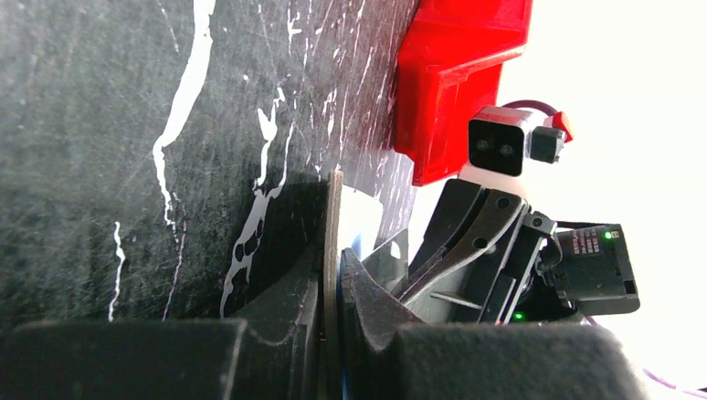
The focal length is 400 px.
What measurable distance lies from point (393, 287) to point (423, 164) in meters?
0.13

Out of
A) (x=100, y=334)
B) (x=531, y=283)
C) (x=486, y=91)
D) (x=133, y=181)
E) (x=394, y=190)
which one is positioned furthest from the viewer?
(x=394, y=190)

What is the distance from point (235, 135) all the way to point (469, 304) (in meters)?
0.20

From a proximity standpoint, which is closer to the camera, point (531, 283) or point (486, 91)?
point (531, 283)

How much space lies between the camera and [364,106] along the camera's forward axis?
0.707ft

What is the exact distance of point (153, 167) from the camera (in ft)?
0.23

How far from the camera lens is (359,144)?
22.3cm

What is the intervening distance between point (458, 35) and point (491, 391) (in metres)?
0.27

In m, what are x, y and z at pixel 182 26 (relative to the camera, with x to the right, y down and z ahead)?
(-0.030, -0.031, 0.069)

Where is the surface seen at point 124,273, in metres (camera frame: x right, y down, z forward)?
(-0.041, 0.013, 0.068)

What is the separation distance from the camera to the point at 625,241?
287 mm

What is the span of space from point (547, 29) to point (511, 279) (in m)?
0.69

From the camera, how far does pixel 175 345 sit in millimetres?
31

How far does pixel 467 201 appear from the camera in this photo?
270 mm

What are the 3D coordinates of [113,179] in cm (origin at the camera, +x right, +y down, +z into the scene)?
(-3.9, -0.3, 6.1)

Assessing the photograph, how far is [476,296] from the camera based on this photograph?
0.845 ft

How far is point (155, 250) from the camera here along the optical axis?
0.07m

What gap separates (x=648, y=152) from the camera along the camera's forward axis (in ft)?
2.40

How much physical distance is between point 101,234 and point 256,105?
5.1 cm

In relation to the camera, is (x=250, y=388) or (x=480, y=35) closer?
(x=250, y=388)

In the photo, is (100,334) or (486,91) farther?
(486,91)

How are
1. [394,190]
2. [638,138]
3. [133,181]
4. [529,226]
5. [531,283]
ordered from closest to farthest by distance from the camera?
[133,181] < [529,226] < [531,283] < [394,190] < [638,138]

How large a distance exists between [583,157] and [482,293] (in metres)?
0.63
